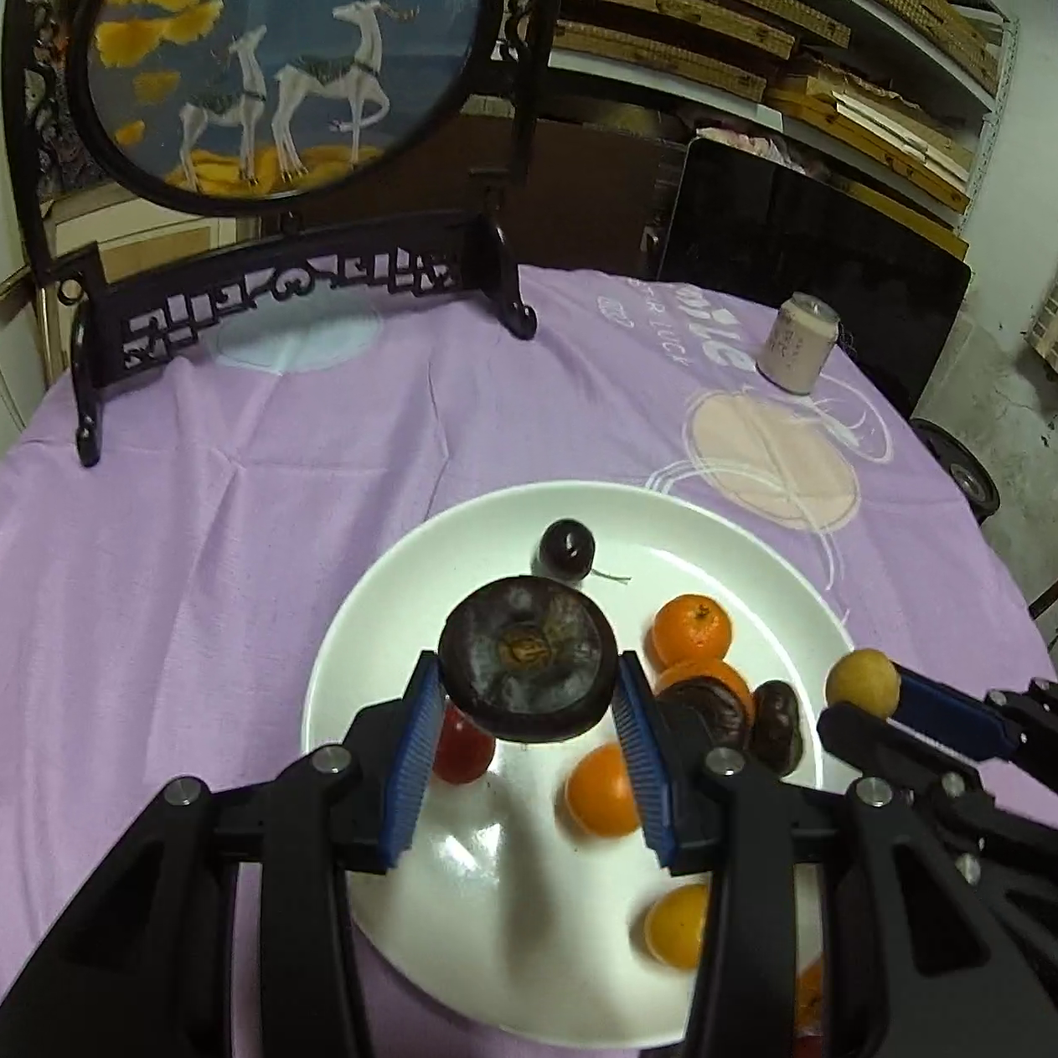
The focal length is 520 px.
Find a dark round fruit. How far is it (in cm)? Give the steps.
Pixel: (527, 669)
Edges: (440, 664), (618, 654)
Span in the image = √((618 − 440)² + (664 − 654)²) = 178 px
Actual span ≈ 3.9 cm
Depth = focal length × actual span ÷ span in the image = 520 × 3.9 ÷ 178 = 11.4 cm
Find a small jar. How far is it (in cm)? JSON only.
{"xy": [796, 340], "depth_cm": 41.6}
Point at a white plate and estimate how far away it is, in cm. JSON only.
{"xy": [391, 619], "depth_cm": 20.8}
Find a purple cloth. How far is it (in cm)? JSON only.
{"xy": [149, 586], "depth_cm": 22.0}
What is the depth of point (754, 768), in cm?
7.3
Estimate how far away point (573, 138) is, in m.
0.814
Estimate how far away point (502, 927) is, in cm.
14.9
